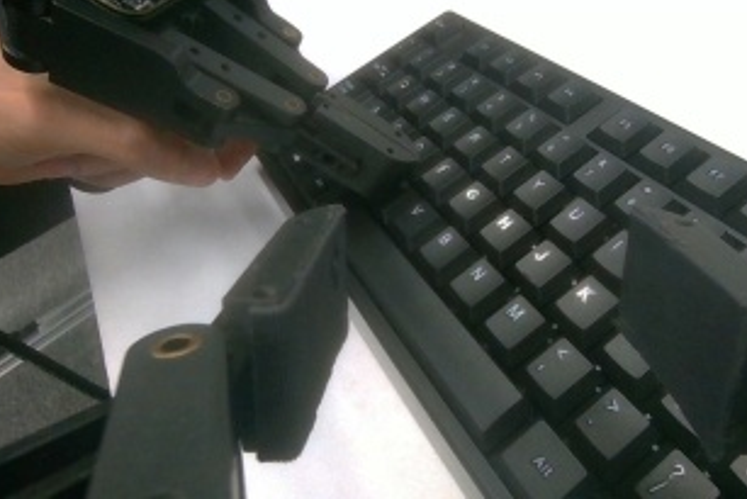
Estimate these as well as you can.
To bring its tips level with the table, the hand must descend 7.2 centimetres.
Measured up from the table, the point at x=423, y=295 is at 1.8 centimetres.
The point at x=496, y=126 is 2.0 centimetres above the table.
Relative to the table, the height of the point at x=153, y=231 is 0.0 centimetres.
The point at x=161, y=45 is 9.8 centimetres above the table.
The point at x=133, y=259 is 0.0 centimetres above the table.
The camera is 16.0 centimetres above the table.
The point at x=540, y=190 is 2.2 centimetres above the table.
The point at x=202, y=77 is 8.5 centimetres above the table.
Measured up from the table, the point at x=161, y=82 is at 9.0 centimetres.
